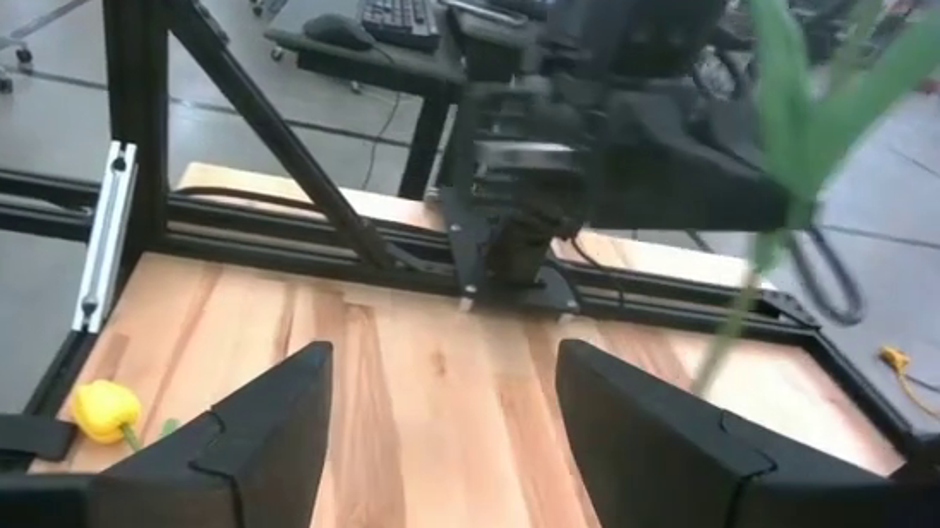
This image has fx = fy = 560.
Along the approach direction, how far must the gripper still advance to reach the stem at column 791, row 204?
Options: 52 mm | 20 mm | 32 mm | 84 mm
84 mm
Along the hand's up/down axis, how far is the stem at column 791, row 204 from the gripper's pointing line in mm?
Up: 10 mm.
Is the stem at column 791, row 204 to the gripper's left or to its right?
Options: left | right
right
